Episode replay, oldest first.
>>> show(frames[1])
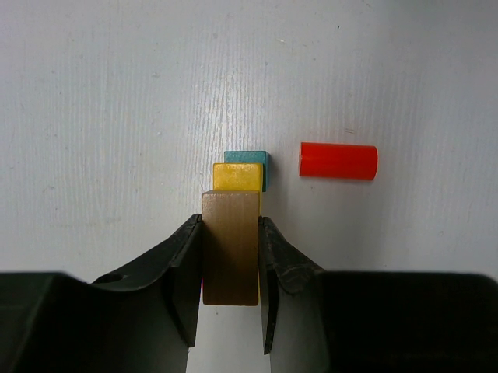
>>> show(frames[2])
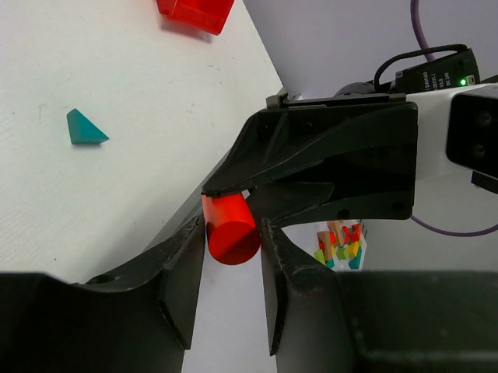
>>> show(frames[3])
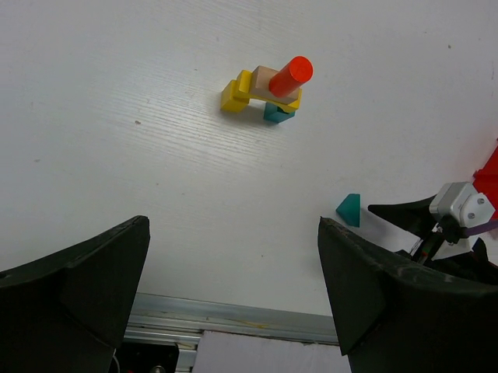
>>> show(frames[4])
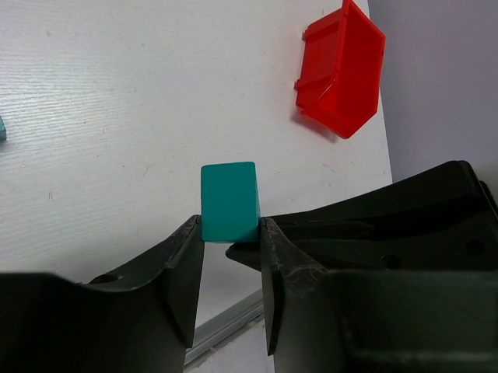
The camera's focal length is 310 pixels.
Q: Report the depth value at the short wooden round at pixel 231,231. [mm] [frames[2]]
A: 132
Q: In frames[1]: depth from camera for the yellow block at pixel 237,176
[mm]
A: 157
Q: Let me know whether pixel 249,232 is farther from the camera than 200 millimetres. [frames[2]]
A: nope
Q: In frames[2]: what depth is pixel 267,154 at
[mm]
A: 178
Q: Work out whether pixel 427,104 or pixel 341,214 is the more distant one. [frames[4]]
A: pixel 427,104
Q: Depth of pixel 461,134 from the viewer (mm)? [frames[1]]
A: 211
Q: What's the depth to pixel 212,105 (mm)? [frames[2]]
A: 560
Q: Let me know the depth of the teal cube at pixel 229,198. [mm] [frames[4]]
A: 140
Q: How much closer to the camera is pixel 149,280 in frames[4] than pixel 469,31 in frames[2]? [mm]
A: 540
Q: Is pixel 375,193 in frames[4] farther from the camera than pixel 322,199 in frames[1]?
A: nope
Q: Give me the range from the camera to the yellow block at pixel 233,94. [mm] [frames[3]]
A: 354
